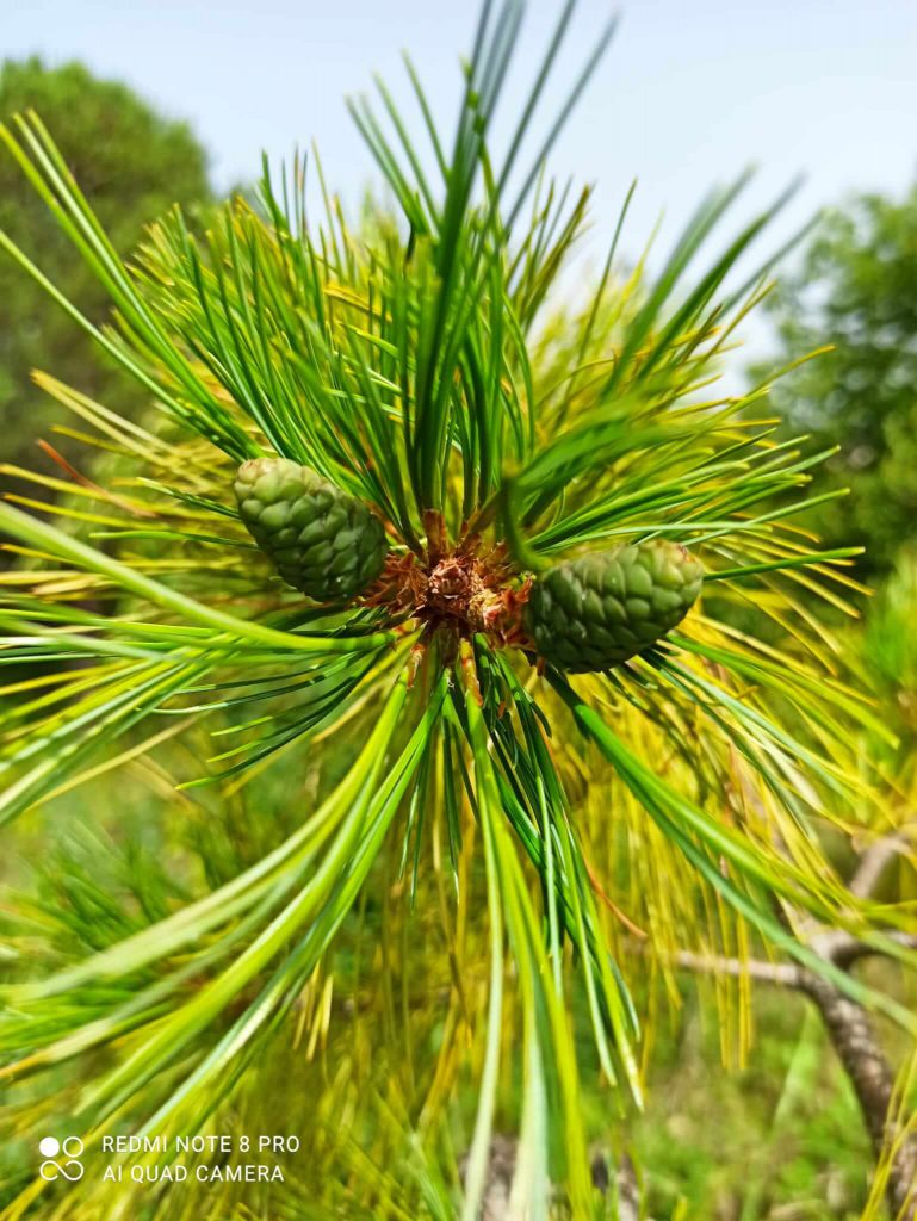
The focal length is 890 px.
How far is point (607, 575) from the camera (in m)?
0.203
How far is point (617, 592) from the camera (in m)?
0.201
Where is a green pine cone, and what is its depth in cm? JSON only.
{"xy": [611, 603], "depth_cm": 20.2}
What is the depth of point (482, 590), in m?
0.260
